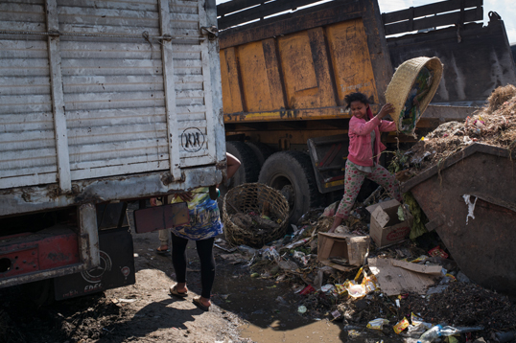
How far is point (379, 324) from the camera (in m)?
2.965
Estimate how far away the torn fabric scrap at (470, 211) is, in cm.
308.2
